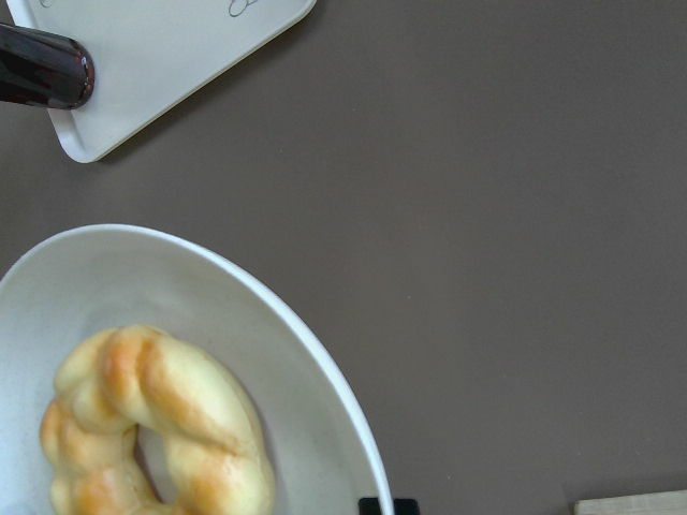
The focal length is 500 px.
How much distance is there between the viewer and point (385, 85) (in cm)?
35.2

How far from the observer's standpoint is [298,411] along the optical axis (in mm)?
164

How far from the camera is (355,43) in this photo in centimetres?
35.6

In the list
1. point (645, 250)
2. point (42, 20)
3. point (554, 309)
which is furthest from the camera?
point (42, 20)

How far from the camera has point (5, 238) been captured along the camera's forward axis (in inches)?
21.78

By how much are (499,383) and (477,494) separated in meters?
0.090

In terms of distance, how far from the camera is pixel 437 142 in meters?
0.343

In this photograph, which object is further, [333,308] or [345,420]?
[333,308]

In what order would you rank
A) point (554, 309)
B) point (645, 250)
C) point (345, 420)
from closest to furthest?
point (345, 420), point (645, 250), point (554, 309)

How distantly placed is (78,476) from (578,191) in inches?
11.98

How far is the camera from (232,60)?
390 mm

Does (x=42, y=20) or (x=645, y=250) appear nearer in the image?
(x=645, y=250)

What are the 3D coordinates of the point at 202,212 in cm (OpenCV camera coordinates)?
(-12.5, -3.8, 43.6)

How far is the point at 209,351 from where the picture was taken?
0.568 feet

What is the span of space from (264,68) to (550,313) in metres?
0.279

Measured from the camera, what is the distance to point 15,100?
41.6cm

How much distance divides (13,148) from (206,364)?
496mm

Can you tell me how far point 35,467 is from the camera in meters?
0.215

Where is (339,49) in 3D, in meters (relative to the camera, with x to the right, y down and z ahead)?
(-0.004, -0.150, 0.362)

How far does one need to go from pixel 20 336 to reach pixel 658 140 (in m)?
0.346

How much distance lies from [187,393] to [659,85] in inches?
11.87

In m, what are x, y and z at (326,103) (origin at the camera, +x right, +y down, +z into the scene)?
(-0.013, -0.114, 0.372)

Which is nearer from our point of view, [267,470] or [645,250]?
[267,470]
